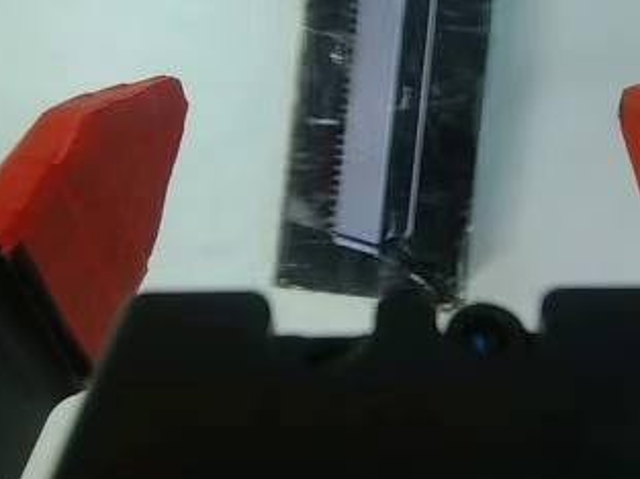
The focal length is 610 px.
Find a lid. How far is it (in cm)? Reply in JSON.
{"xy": [393, 101], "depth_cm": 17.4}
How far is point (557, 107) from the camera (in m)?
0.19
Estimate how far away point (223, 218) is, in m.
0.20
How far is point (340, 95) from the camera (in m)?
0.18
